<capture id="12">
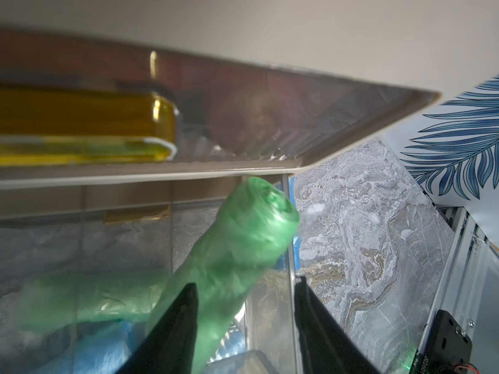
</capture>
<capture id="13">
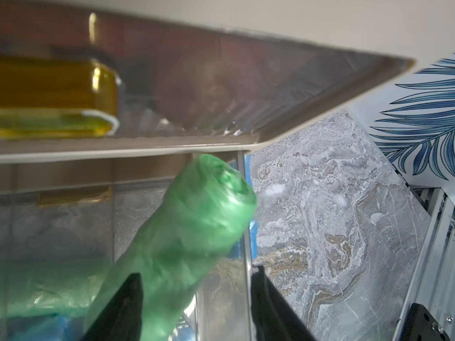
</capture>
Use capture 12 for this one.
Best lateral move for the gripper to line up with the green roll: left.
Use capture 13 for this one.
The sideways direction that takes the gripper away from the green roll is right.
